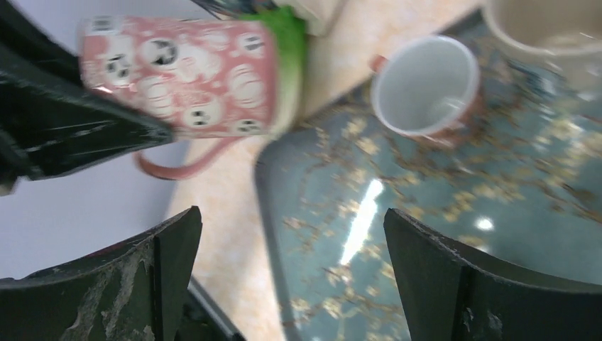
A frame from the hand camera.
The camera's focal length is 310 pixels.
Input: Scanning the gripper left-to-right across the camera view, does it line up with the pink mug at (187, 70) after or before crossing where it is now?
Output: before
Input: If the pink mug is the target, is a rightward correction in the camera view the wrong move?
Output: yes
